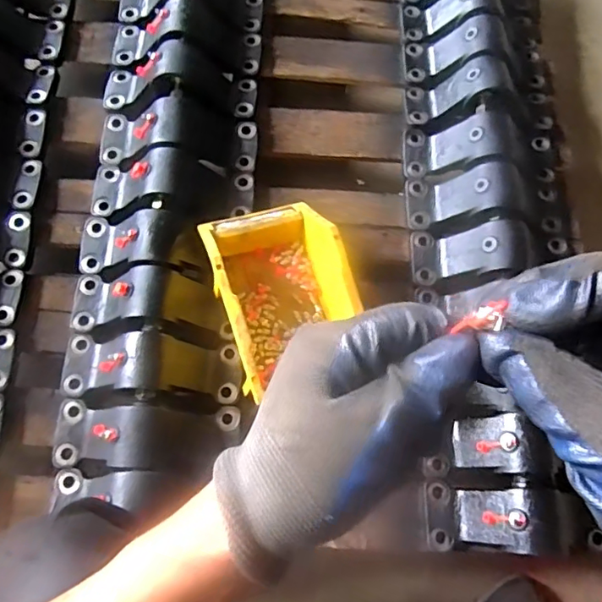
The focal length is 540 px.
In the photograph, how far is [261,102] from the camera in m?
0.853

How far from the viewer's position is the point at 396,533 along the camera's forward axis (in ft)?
2.132

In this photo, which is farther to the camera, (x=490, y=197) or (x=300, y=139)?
(x=300, y=139)

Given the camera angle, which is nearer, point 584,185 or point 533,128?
point 533,128

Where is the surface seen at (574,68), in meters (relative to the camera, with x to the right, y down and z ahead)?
(0.517, -0.441, 1.013)

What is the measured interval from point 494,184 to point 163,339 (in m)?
0.471

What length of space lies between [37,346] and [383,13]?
76.2 cm

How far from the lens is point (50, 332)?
724 millimetres

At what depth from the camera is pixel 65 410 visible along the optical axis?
663 mm

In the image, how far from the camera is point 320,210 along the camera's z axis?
0.767 metres

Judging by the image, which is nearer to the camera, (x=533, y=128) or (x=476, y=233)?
(x=476, y=233)

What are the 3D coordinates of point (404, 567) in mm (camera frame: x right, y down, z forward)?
(145, 373, 748)

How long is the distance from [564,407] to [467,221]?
22.38 inches

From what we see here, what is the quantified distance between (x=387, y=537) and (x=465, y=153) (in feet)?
1.707

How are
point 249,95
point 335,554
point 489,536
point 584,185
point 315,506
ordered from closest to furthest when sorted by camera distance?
point 315,506 < point 489,536 < point 335,554 < point 249,95 < point 584,185

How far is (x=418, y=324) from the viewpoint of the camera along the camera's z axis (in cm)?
23.2

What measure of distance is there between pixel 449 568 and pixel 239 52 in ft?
2.758

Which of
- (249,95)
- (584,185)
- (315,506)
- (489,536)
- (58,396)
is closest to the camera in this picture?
(315,506)

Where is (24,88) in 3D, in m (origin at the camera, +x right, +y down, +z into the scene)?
(-0.436, -0.336, 0.845)

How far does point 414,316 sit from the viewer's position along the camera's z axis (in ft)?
0.765

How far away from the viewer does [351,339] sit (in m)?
0.229

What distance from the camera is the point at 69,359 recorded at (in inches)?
27.01
